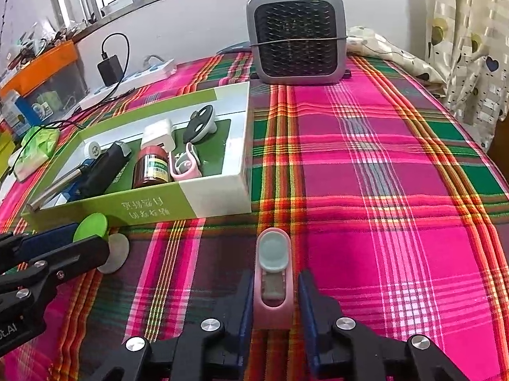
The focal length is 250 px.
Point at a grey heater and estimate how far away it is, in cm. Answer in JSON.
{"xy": [296, 24], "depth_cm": 21.8}
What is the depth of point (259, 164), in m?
0.190
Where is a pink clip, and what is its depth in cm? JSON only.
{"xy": [272, 274], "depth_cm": 11.0}
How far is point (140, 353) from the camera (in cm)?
5.9
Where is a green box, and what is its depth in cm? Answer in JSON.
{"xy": [223, 189], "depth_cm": 14.2}
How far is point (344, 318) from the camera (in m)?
0.079
